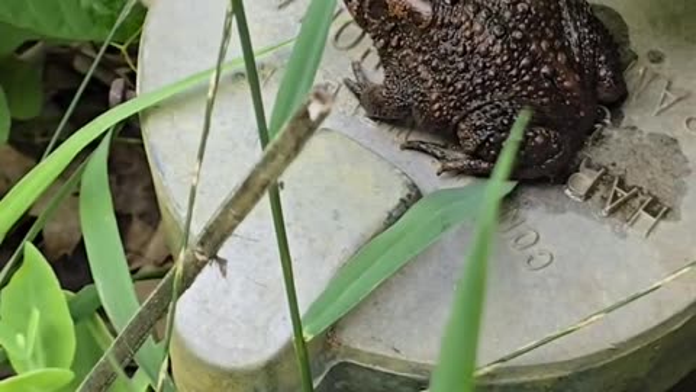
How long would the broad green leaf located at (393, 251) be if I held it up to a ruler? [centimeters] Number only.
6.3
distance from camera to the broad green leaf located at (393, 251)? [centimeters] Number only.
51.4
The broad green leaf located at (393, 251): how wide? [centimeters] Number only.
1.0
